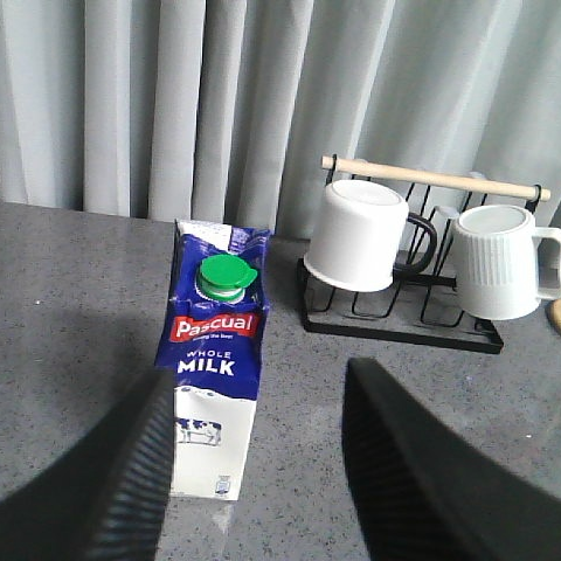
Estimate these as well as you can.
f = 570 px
(1) How long is the milk physically?
A. 0.206 meters B. 0.337 meters
Solution: A
(2) How wide is the milk where the fingers would close on it?
A. 0.067 meters B. 0.101 meters
Solution: A
(3) How far back from the lens is the milk?
A. 0.810 meters B. 0.377 meters
Solution: B
